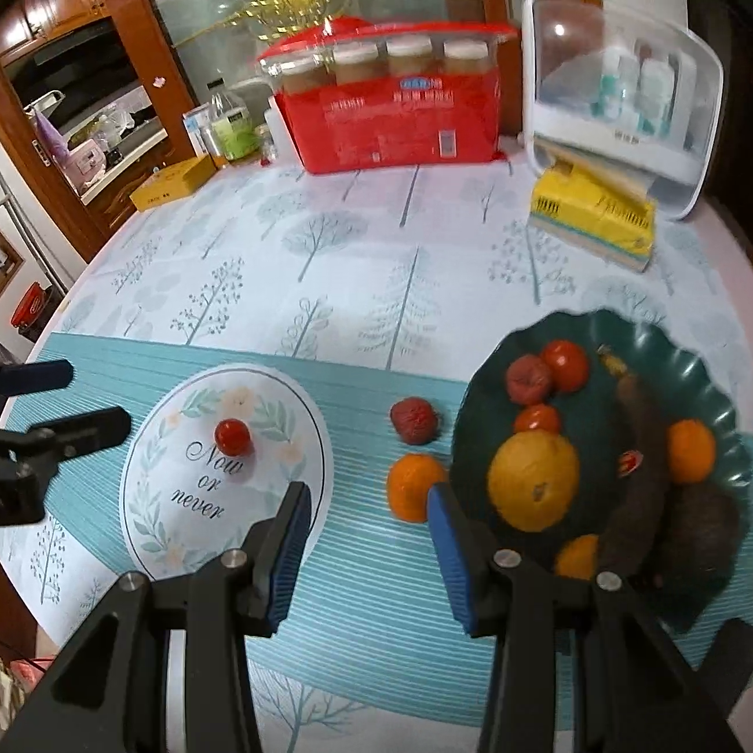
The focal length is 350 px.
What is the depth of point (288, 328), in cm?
30.1
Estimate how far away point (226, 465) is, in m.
0.248
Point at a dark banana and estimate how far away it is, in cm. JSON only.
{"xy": [636, 481], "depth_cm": 14.8}
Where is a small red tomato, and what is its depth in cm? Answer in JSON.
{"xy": [232, 437], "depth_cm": 23.5}
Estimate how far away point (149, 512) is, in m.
0.239
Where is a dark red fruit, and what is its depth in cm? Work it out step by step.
Location: (414, 421)
Edges: (405, 397), (426, 444)
Apparent size = √((426 - 405)² + (444 - 397)²) = 51 px
Actual size ≈ 3.2 cm
Depth = focal length × actual size / apparent size = 350 × 3.2 / 51 = 22.0 cm
